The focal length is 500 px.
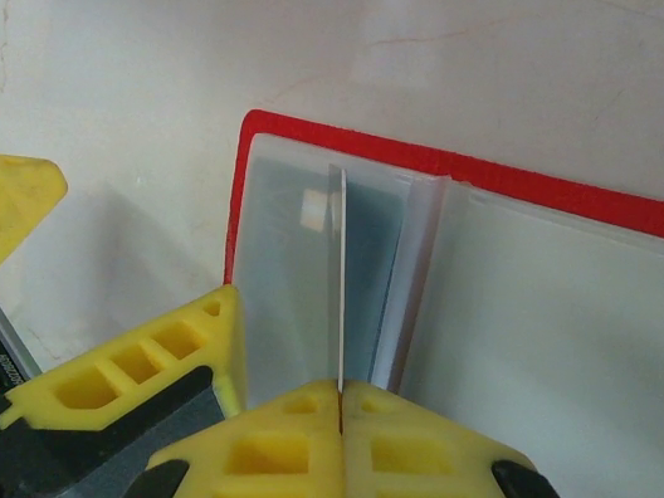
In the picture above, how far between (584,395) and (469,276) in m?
0.035

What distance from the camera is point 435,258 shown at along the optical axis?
12.3 cm

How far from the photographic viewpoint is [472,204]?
116mm

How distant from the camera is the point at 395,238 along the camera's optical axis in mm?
125

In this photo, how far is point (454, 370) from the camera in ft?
0.408

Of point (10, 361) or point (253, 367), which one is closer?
point (253, 367)

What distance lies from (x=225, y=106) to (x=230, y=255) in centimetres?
5.2

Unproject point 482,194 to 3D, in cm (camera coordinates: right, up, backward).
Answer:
(3.5, 1.3, -11.4)

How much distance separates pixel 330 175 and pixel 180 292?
94 millimetres

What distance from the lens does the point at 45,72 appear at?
25.3 centimetres

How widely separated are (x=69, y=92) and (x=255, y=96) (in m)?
0.136

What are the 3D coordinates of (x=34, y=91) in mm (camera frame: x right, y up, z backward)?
(-162, 86, -264)

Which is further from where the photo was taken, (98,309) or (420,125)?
(98,309)

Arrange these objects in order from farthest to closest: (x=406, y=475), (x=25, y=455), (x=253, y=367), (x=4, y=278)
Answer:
1. (x=4, y=278)
2. (x=253, y=367)
3. (x=25, y=455)
4. (x=406, y=475)

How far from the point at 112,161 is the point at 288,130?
112 mm

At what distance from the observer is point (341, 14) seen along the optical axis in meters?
0.132

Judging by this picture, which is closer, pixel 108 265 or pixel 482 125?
pixel 482 125

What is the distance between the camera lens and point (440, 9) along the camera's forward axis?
0.375 feet

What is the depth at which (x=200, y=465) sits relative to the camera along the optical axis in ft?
0.210

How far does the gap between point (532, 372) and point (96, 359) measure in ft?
0.316

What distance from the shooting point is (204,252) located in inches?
7.31

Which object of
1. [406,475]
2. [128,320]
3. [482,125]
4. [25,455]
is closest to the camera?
[406,475]

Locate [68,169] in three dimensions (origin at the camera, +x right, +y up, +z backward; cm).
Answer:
(-13.5, 4.1, -25.0)
